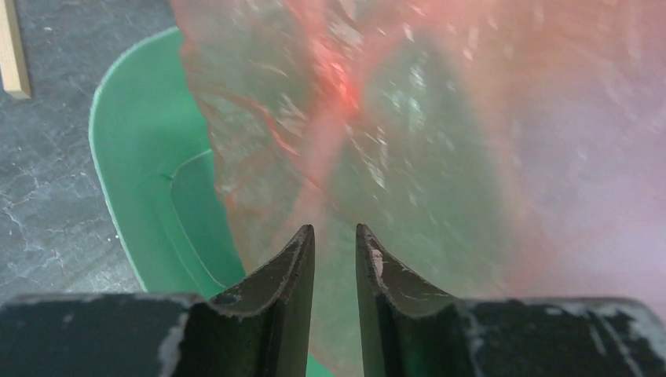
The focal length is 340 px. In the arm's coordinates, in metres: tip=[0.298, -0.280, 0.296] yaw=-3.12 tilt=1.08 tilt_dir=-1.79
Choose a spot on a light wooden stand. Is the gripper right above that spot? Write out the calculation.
Light wooden stand: pixel (20, 72)
Where the gripper would land: (238, 237)
Gap right in the image ≈ -0.209 m
Gap up in the image ≈ 0.154 m
Image right, in the arm's axes = (cos(yaw), sin(yaw)) = (cos(-3.12), sin(-3.12)) = (-1.000, -0.022)
Image up, in the arm's axes = (-sin(yaw), cos(yaw)) = (0.022, -1.000)
Move = gap right * image right + gap up * image up = -0.209 * (-1.000, -0.022) + 0.154 * (0.022, -1.000) = (0.212, -0.149) m
New position = tip + move = (0.298, -0.280) + (0.212, -0.149) = (0.510, -0.429) m
Distance to move = sqrt(0.212^2 + (-0.149)^2) = 0.259 m
Lined up (within 0.02 m)? 0.259 >= 0.02, so no
